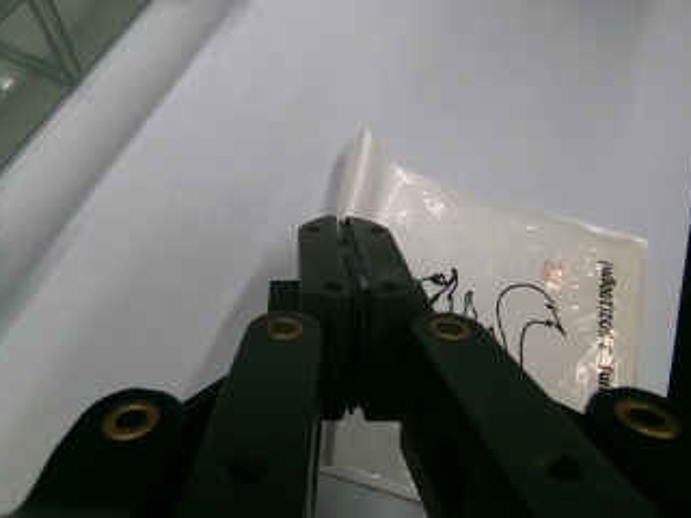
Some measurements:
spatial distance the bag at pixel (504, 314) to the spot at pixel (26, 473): 11.0 cm
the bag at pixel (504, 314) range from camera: 11.8 cm
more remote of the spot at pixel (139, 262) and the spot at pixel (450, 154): the spot at pixel (450, 154)
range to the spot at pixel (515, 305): 12.0 cm
